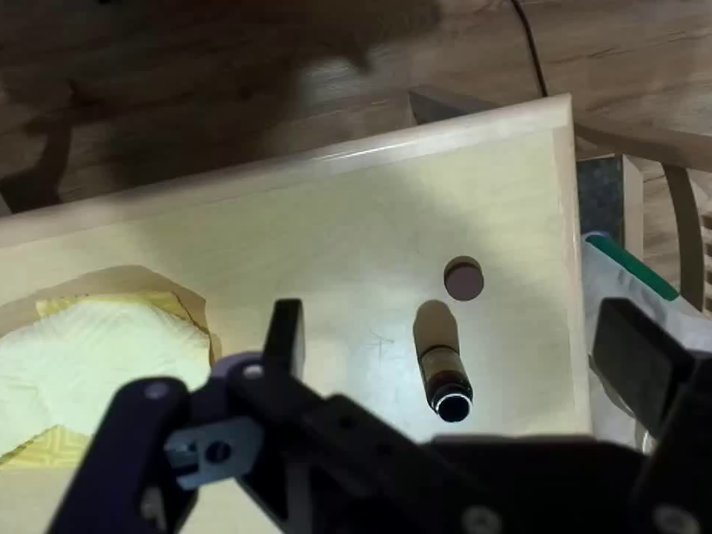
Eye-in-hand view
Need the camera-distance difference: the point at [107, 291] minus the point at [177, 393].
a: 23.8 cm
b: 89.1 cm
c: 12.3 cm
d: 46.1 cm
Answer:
d
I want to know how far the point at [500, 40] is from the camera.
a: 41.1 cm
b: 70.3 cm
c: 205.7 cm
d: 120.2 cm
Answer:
d
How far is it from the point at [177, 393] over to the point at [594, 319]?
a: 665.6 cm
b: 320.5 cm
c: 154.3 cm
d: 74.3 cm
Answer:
d
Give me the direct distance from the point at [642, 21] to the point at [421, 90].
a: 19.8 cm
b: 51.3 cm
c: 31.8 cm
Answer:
b
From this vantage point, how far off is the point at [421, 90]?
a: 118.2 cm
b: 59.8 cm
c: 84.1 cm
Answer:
a
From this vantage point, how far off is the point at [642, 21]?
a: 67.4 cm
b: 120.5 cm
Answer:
b
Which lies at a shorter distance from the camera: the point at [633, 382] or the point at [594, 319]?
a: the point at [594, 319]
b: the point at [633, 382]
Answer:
b
